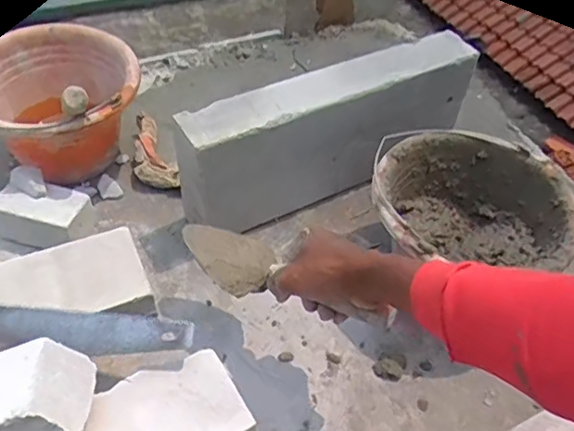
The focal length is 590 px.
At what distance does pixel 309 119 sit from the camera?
863mm

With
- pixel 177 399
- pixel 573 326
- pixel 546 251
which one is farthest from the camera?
pixel 546 251

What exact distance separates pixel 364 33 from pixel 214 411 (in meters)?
0.880

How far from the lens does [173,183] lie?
36.04 inches

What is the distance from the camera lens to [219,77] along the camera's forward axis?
1145mm

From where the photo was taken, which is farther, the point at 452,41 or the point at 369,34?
the point at 369,34

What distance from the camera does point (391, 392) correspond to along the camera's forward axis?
74.3cm

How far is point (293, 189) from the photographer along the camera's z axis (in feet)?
3.106

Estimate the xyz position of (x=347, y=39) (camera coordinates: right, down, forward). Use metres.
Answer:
(0.126, -0.370, 1.233)

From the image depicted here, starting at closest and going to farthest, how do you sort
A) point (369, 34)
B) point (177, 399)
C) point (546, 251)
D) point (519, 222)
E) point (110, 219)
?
point (177, 399), point (546, 251), point (519, 222), point (110, 219), point (369, 34)

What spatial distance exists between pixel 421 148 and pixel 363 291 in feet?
1.091

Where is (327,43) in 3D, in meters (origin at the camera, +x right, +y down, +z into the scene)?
(0.085, -0.360, 1.228)

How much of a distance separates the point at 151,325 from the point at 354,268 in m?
0.264

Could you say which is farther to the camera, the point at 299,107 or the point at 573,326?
the point at 299,107

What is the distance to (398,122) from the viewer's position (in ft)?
3.221

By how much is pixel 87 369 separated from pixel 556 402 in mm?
446

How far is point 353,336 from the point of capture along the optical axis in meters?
0.806

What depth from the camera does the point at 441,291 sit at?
45.9 centimetres

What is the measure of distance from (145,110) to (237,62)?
258mm

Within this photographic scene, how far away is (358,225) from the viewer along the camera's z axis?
89.7 centimetres

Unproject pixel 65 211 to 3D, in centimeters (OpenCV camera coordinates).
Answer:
(-31.2, -0.5, 82.7)

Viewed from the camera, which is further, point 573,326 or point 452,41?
point 452,41

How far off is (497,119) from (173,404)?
77.2 centimetres
